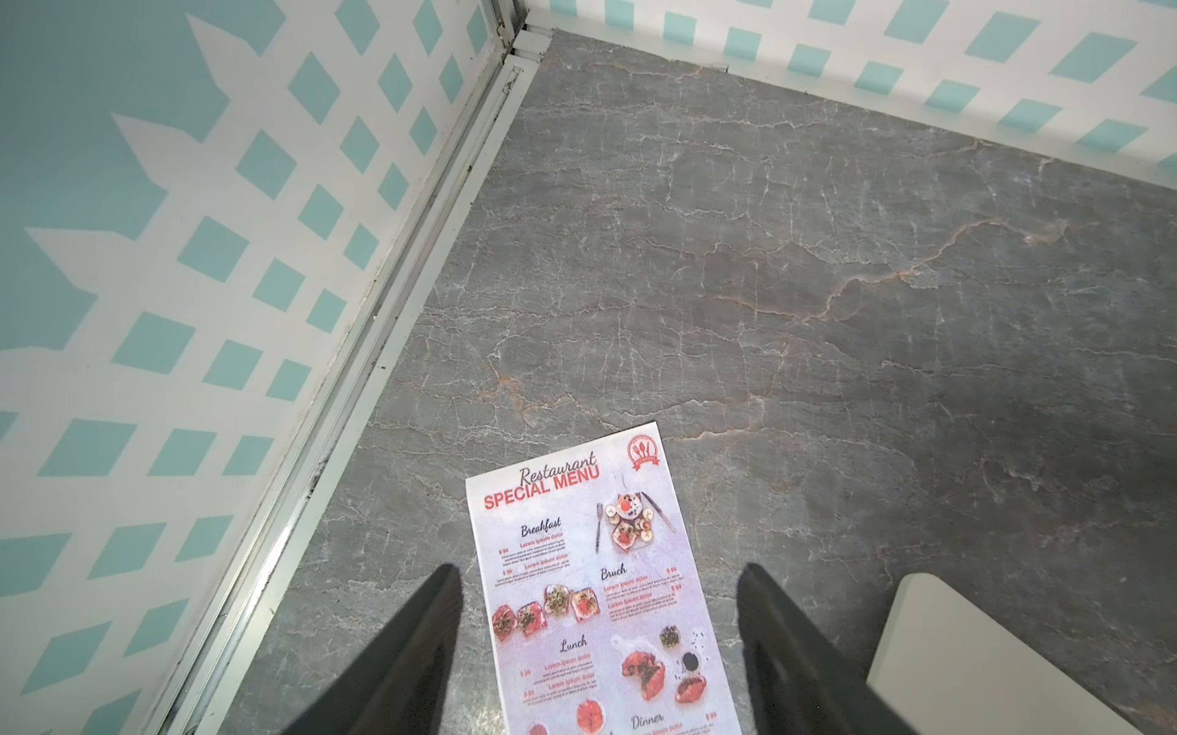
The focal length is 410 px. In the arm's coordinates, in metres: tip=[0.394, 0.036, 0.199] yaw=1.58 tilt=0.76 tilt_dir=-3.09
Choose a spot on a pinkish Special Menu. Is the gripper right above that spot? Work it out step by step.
Pinkish Special Menu: pixel (591, 585)
Spot straight below the gripper: (606, 521)
Offset right in the picture ≈ -0.010 m
Offset up in the picture ≈ -0.036 m
Picture right, in the arm's axes = (cos(yaw), sin(yaw)) = (cos(1.58), sin(1.58)) = (-0.009, 1.000)
Picture up, in the arm's axes = (-sin(yaw), cos(yaw)) = (-1.000, -0.009)
Move = offset right × picture right + offset up × picture up = -0.010 × (-0.009, 1.000) + (-0.036) × (-1.000, -0.009) = (0.036, -0.010) m
Goal = tip + move = (0.394, 0.036) + (0.036, -0.010) = (0.430, 0.026) m
Length of the move = √(0.036² + (-0.010)²) = 0.037 m
Lined up (within 0.02 m)? 0.037 ≥ 0.02, so no
